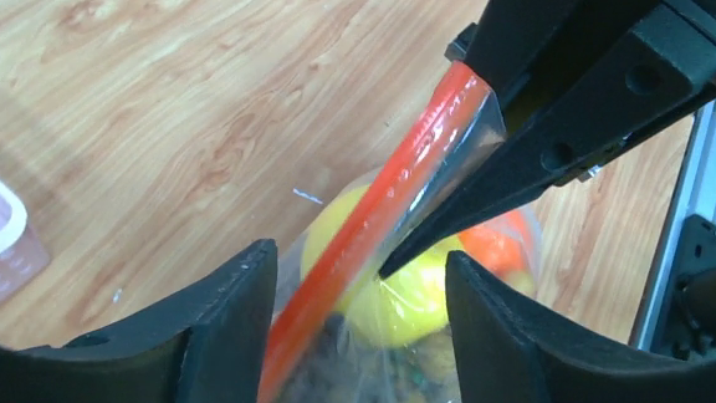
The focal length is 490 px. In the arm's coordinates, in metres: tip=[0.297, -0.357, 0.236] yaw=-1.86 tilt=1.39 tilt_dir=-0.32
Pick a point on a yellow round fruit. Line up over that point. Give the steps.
Yellow round fruit: pixel (392, 312)
Spot straight below the gripper: (292, 373)
Offset right in the image: about 0.024 m
Offset up in the image: about -0.001 m
Image right, in the arm's axes = (cos(yaw), sin(yaw)) = (cos(-1.86), sin(-1.86)) = (-0.285, -0.958)
Image up, in the arm's axes = (-sin(yaw), cos(yaw)) = (0.958, -0.285)
Move = offset right * image right + offset up * image up = 0.024 * (-0.285, -0.958) + (-0.001) * (0.958, -0.285) = (-0.008, -0.023) m
Target = tip + move = (0.297, -0.357) + (-0.008, -0.023) = (0.289, -0.380) m
Distance to move = sqrt((-0.008)^2 + (-0.023)^2) = 0.024 m
Lined up already (within 0.02 m)? 0.024 >= 0.02, so no
